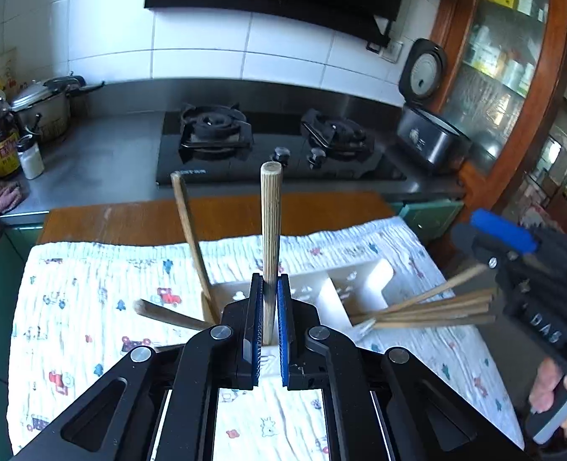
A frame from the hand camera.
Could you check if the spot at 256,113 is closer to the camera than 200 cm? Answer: Yes
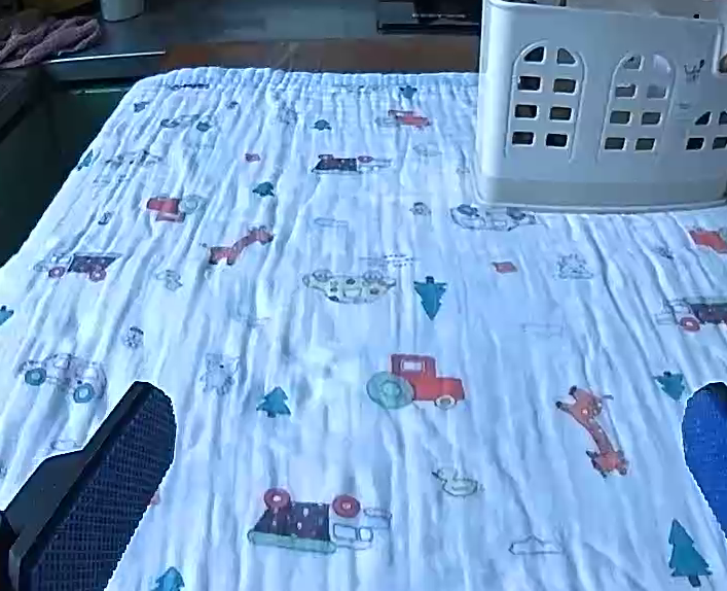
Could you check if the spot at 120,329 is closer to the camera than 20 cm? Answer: No
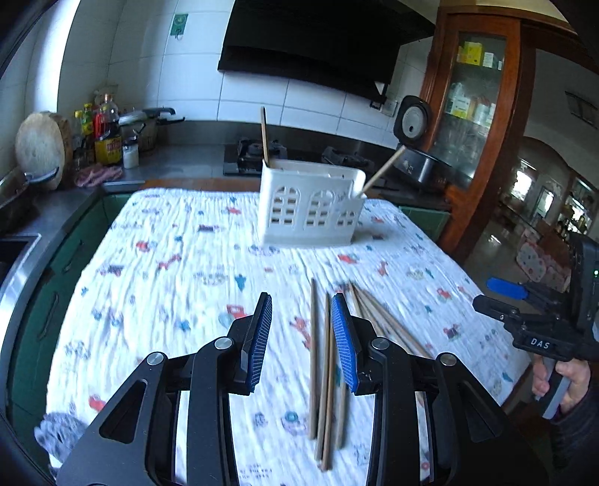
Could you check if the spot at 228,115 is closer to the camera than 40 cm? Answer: No
